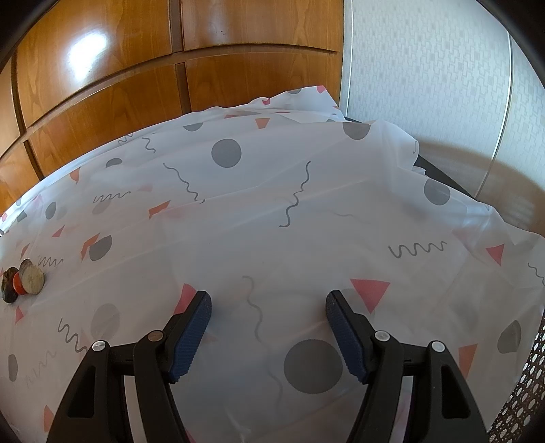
- What's the distance to the spot at (x=192, y=147) from the camera position?
A: 166.5 cm B: 40.9 cm C: 82.5 cm D: 20.3 cm
- D
- dist the spot at (x=398, y=177) to the spot at (x=192, y=147)?
A: 8.9 cm B: 5.7 cm C: 14.1 cm D: 22.1 cm
- D
- distance camera the spot at (x=398, y=177)
A: 18.1 cm B: 12.9 cm
- A
- Estimate the distance that separates the spot at (x=339, y=370) and the spot at (x=210, y=243).
A: 12.2 cm B: 18.2 cm C: 8.2 cm D: 27.2 cm
- A
- Is the spot at (x=143, y=265) farther from the camera than the spot at (x=262, y=311)?
A: Yes B: No
- A
- Which is the closer of the two, the spot at (x=339, y=370) or the spot at (x=210, y=243)?
A: the spot at (x=210, y=243) B: the spot at (x=339, y=370)
- B
